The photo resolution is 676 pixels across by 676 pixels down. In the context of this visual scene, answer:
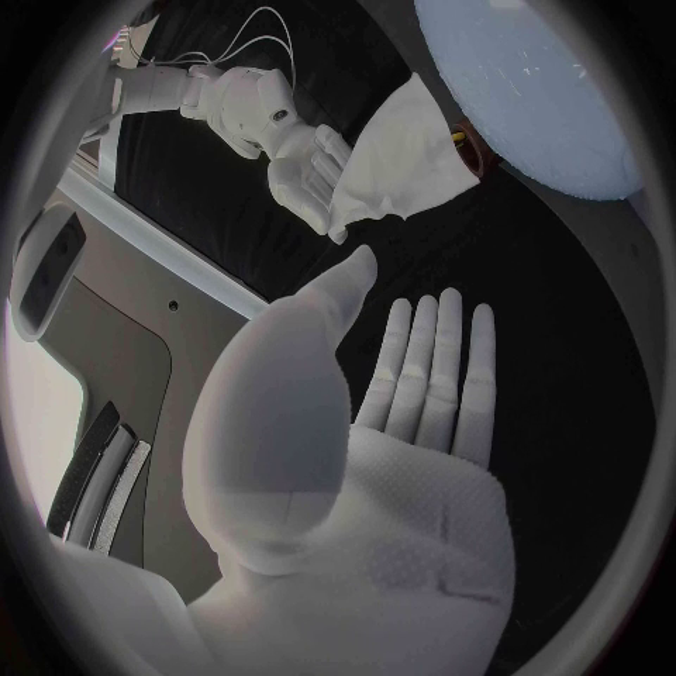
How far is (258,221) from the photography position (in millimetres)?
1087

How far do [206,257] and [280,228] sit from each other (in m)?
0.68

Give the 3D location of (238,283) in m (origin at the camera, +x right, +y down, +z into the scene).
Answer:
(-0.835, -0.364, 1.411)

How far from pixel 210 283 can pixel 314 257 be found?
82.5 centimetres

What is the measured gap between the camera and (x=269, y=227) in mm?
1124

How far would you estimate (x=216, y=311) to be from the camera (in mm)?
1240

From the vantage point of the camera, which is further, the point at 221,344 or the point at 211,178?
the point at 221,344

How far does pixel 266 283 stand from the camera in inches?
57.68

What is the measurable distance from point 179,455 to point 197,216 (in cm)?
124.6

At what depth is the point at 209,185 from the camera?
87.3cm

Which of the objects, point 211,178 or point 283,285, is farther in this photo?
point 283,285

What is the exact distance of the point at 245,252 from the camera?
125.2cm

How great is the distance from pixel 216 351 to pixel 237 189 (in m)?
0.87

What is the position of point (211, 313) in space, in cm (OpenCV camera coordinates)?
(-94.5, -15.2, 121.3)

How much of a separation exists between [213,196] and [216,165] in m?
0.17

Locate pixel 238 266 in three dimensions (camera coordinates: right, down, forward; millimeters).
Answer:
(-800, -455, 1334)

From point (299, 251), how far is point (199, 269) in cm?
80.3

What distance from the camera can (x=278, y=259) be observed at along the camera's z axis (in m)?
1.30

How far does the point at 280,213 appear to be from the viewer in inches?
41.53

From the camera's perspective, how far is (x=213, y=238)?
114.0cm
